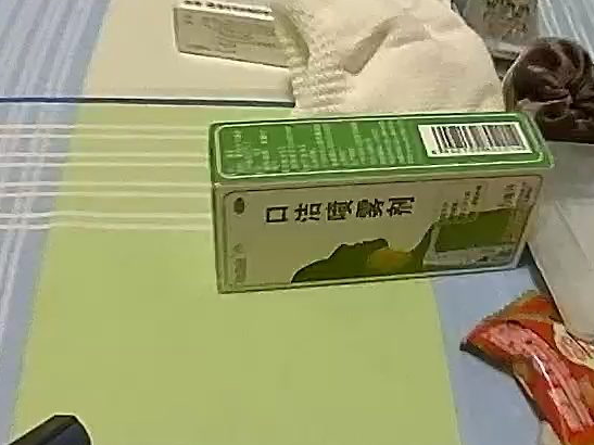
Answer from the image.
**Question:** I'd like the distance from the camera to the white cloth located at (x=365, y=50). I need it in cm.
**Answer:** 30.8 cm

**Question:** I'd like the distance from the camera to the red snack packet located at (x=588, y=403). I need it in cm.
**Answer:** 25.4 cm

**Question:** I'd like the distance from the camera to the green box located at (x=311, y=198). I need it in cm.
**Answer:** 26.0 cm

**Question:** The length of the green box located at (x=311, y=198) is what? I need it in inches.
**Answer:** 4.4 in

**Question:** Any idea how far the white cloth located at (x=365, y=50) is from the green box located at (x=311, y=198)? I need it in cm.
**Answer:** 7.7 cm

